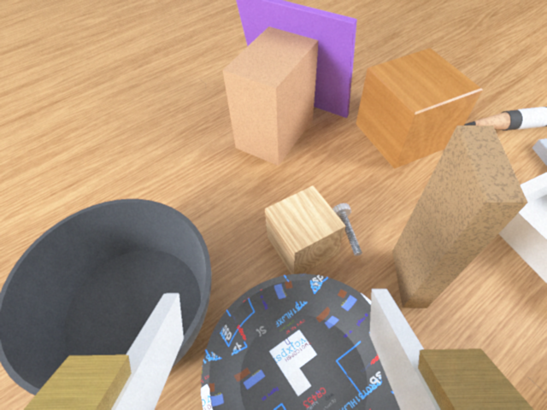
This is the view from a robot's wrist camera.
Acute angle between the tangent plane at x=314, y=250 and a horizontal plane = 90 deg
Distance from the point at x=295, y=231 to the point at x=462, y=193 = 4 inches
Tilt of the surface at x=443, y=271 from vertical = 0 deg
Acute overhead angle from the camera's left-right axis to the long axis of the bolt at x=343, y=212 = 78 deg
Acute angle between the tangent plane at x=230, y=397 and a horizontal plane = 50 deg
